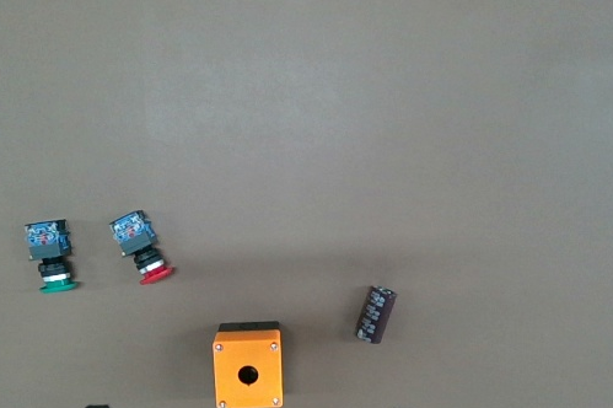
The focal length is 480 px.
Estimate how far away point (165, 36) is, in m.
0.506
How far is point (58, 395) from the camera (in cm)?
57.3
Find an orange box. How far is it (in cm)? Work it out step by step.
Pixel: (247, 349)
Edge pixels: (214, 366), (282, 365)
Apparent size = sqrt((282 - 214)**2 + (366 - 365)**2) = 68 px
Actual size ~ 7.2 cm
Depth = focal length * actual size / apparent size = 480 * 7.2 / 68 = 50.8 cm
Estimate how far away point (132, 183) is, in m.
0.532
